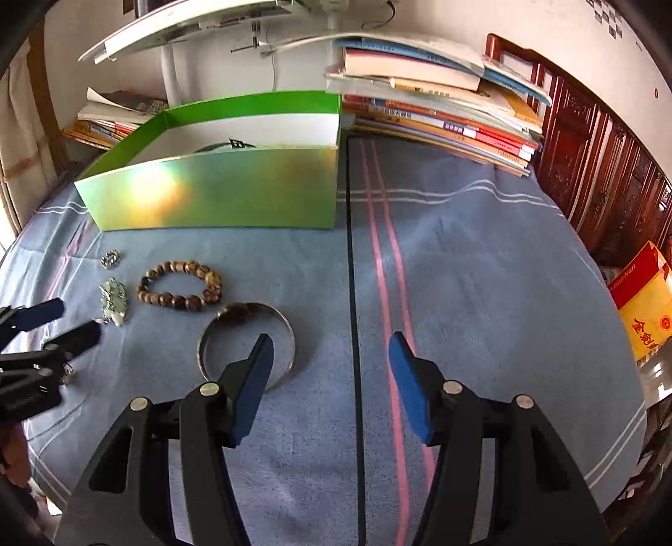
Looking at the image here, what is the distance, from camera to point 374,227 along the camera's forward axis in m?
0.21

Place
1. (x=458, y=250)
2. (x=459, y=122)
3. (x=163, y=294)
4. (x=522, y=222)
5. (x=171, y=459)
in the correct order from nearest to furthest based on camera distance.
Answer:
(x=171, y=459) < (x=163, y=294) < (x=458, y=250) < (x=522, y=222) < (x=459, y=122)

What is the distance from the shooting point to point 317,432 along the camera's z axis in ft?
0.38

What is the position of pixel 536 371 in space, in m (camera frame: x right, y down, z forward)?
(0.144, 0.070, 0.130)

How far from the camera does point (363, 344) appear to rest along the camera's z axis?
0.15 m

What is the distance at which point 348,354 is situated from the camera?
144 mm

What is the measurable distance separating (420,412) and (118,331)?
0.666 feet

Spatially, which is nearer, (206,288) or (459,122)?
(206,288)

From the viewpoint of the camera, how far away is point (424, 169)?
10.77 inches

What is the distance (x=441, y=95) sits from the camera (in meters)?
0.24

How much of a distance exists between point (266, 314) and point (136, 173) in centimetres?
16.3

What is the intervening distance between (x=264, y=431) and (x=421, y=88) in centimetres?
35.6

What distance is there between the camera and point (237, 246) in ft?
0.65

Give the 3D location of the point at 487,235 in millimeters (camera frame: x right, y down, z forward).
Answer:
(145, -35, 209)

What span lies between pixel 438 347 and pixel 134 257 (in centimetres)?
26.0

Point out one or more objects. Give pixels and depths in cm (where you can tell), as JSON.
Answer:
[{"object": "box", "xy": [219, 193], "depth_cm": 18.1}, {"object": "bead bracelet", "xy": [181, 301]}, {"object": "red-and-yellow carton", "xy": [647, 303]}, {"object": "black cable", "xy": [355, 336]}, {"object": "bangle", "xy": [269, 310]}]

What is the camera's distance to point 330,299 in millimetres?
169

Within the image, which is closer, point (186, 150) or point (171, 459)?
point (171, 459)
